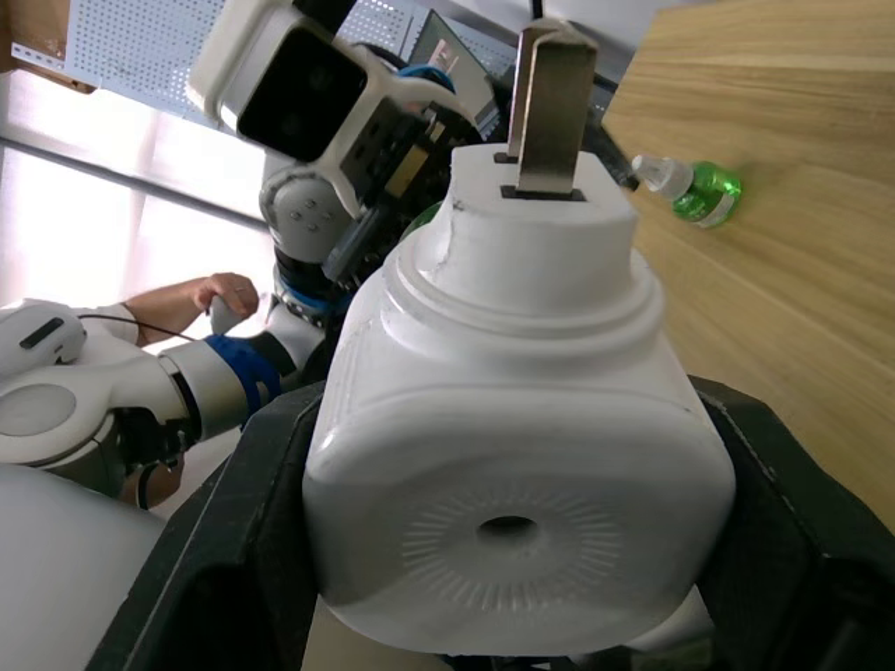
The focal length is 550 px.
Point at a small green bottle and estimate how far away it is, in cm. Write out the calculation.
Position in the image: (704, 192)
Edges: (635, 159), (733, 208)
Size in pixels = √((733 - 635)² + (208 - 159)²) = 110 px
Physical size ≈ 8.0 cm
Distance = focal length · physical size / size in pixels = 550 · 8.0 / 110 = 40.0 cm
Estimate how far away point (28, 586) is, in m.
0.23
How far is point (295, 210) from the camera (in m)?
0.29
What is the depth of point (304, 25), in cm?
16.4
